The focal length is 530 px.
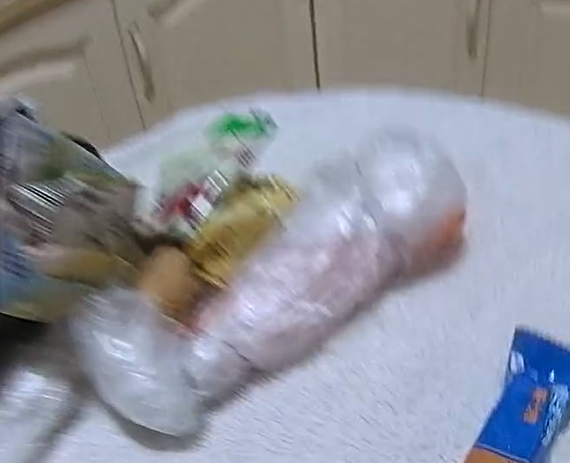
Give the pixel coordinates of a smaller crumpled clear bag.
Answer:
[139,366]

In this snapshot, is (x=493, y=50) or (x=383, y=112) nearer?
(x=383, y=112)

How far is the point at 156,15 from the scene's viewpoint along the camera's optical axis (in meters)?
0.901

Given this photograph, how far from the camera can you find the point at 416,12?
38.39 inches

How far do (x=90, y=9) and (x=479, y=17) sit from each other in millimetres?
643

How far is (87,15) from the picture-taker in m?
0.809

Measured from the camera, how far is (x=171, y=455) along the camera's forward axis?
0.690 ft

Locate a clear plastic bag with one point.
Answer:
(328, 280)

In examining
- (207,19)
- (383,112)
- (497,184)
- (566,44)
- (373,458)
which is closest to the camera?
(373,458)

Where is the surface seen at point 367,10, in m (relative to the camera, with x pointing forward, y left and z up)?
(1.052, -0.140, 0.445)

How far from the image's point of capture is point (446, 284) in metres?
0.257

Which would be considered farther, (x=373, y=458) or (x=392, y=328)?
(x=392, y=328)

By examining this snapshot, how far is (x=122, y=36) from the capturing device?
2.860 feet

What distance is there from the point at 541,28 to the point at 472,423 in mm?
818

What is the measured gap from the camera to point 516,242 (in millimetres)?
272

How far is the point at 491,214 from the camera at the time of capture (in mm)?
294

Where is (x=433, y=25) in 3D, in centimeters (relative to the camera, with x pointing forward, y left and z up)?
(96.3, -25.0, 39.0)

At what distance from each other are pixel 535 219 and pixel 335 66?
0.977 m

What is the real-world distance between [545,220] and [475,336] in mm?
96
